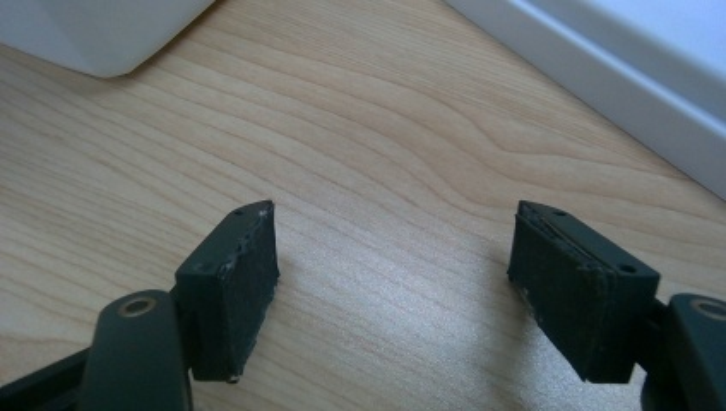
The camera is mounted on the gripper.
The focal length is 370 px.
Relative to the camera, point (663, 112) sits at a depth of 11.9 cm.
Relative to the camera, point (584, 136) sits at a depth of 13.3 cm.
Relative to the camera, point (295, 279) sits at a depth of 10.8 cm.
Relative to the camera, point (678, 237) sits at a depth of 11.4 cm.
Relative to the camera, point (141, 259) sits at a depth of 11.1 cm.
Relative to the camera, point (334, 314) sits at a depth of 10.3 cm.
